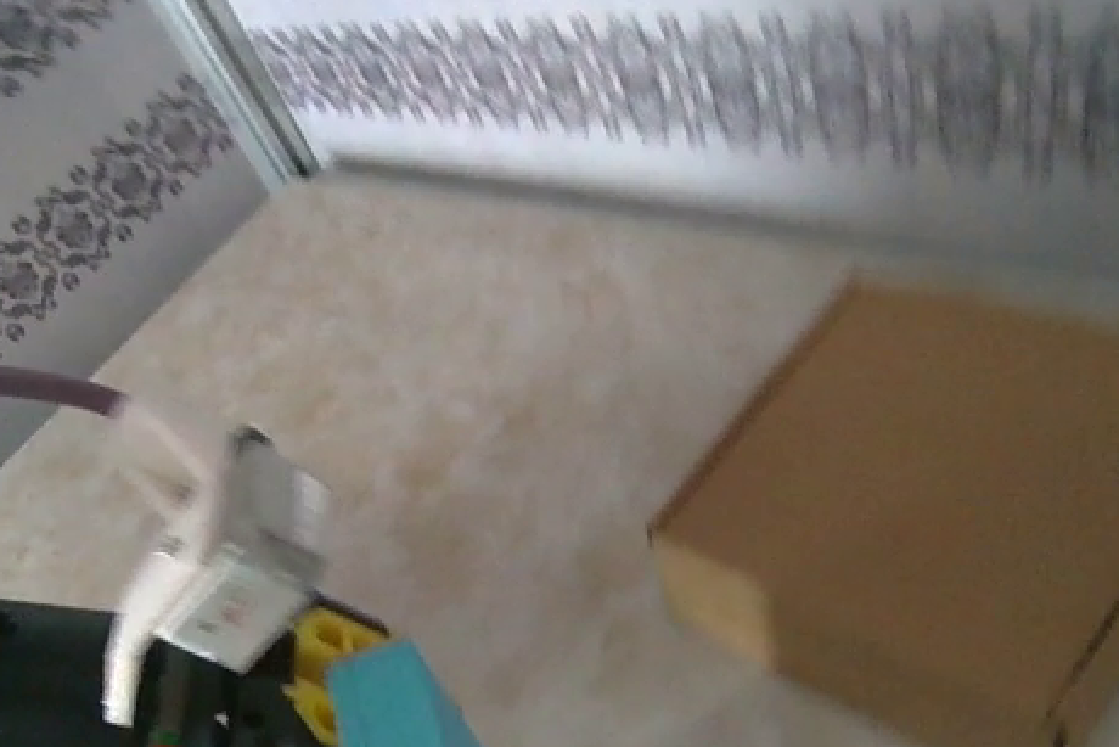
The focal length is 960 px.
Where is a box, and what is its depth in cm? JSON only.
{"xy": [949, 519], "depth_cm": 31.8}
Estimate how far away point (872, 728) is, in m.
0.338
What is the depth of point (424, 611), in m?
0.457
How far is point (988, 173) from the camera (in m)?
0.435
